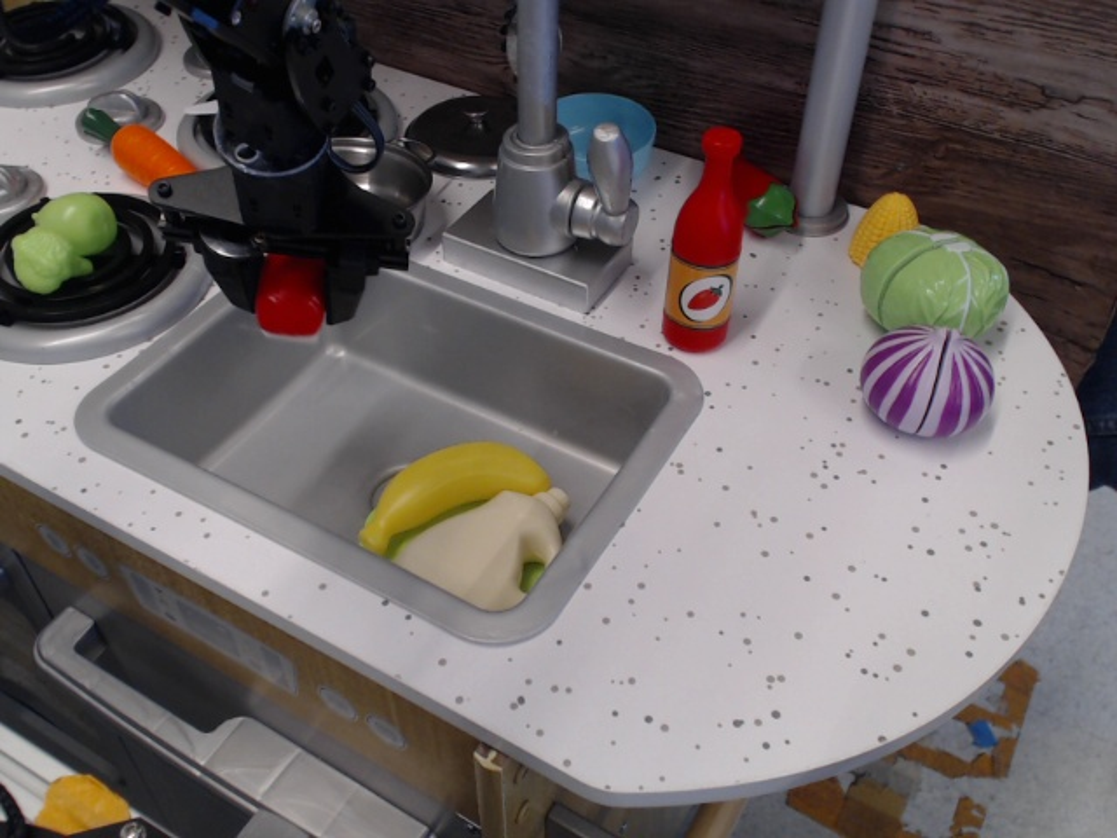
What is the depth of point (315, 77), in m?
0.34
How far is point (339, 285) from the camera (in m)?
0.45
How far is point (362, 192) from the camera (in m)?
0.43
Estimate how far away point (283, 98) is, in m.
0.35
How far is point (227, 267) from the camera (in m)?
0.44
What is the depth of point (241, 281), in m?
0.46
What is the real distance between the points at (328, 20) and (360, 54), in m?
0.04
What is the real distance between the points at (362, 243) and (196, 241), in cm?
6.6
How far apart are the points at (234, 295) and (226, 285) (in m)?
0.009
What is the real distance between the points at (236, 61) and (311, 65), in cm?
3.3
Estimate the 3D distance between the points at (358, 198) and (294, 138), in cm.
6.3
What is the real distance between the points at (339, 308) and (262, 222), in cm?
6.1
